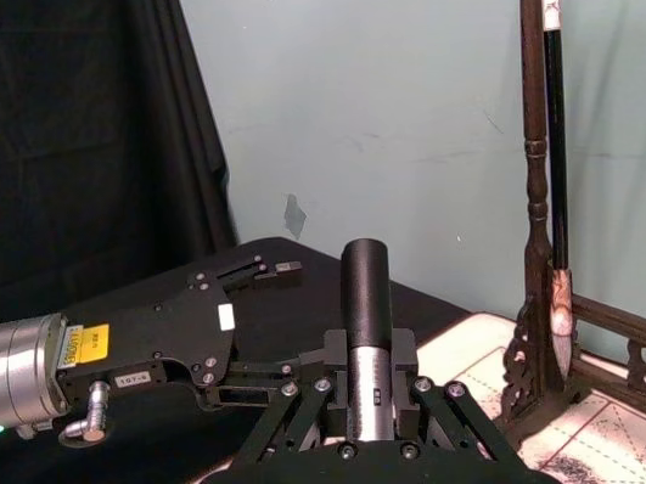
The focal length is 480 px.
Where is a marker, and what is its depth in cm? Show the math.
Position in the image: (365, 320)
Endpoints: (348, 341), (391, 339)
Size in pixels = √((391 − 348)² + (341 − 339)²) = 43 px
True size ≈ 1.4 cm
Distance from the camera = focal length × true size / size in pixels = 480 × 1.4 / 43 = 15.6 cm
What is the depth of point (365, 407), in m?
0.14
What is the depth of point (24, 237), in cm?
77.8
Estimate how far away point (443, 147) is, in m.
0.49
